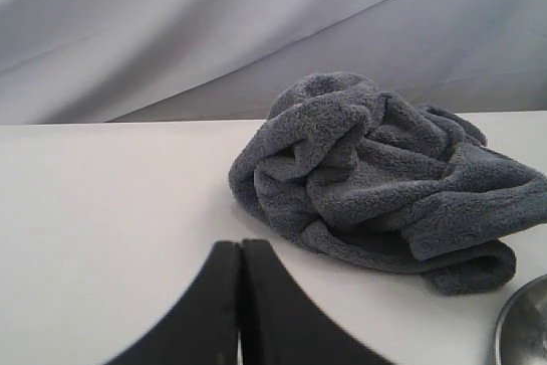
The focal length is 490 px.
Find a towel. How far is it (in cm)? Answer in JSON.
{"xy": [389, 176], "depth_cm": 43.2}
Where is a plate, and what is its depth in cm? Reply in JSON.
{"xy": [530, 349], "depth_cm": 32.2}
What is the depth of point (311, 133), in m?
0.406
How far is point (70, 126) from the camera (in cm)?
70.0
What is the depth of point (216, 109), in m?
1.153
